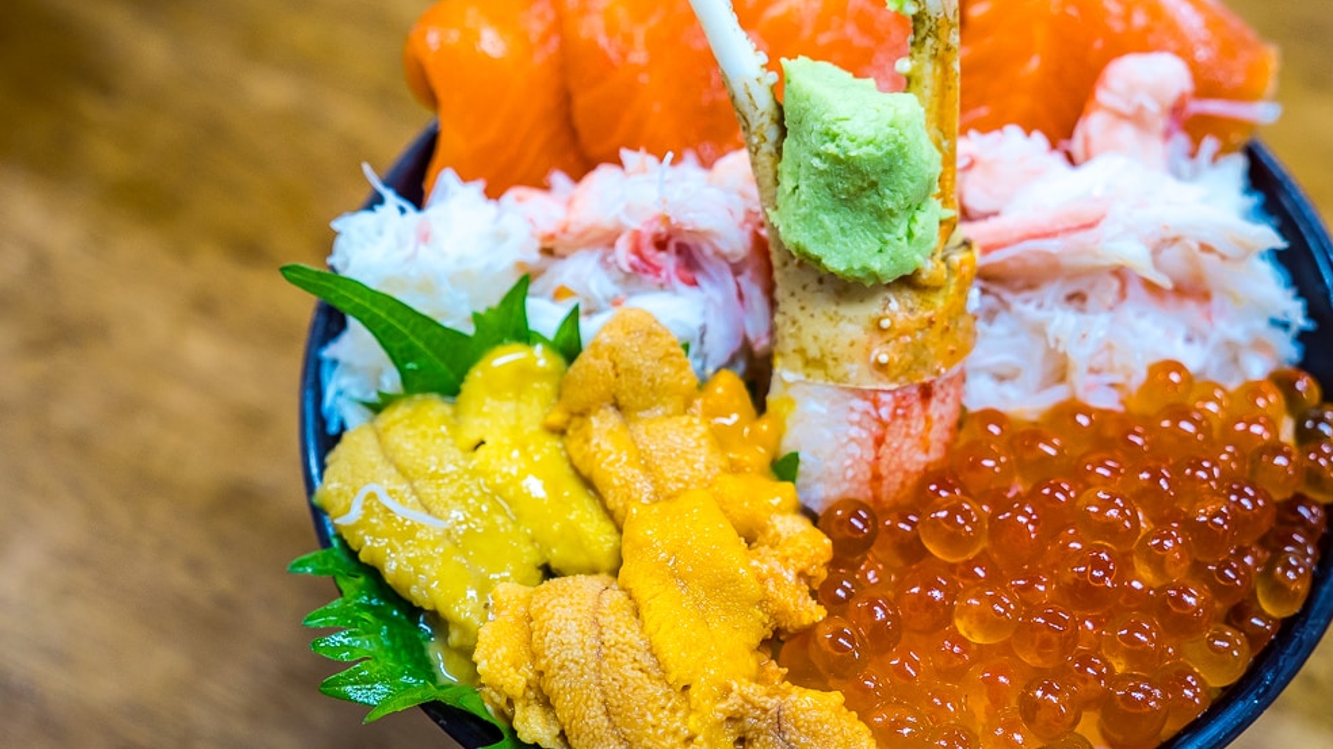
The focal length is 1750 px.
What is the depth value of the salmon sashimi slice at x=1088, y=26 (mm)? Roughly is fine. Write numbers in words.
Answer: two hundred fifty-one millimetres
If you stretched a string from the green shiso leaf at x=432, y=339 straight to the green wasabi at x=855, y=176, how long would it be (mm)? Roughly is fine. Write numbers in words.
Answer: sixty millimetres
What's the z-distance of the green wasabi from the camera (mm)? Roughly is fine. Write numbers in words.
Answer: two hundred ten millimetres
